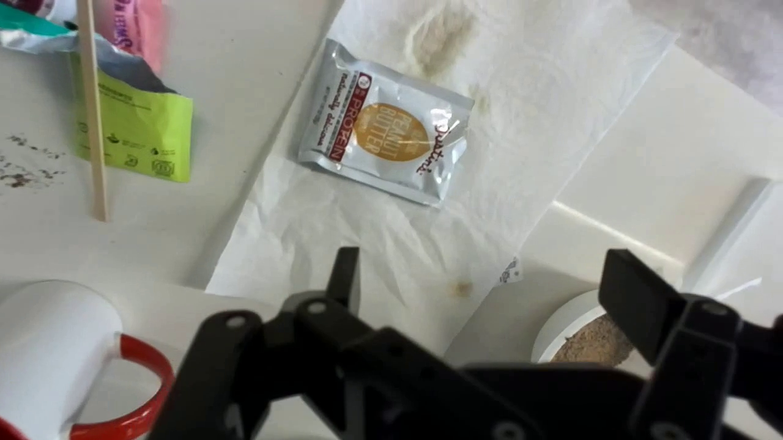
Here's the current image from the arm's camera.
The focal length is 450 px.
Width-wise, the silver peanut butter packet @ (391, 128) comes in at 68 mm.
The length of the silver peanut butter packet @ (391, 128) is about 97 mm.
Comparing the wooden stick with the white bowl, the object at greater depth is the white bowl.
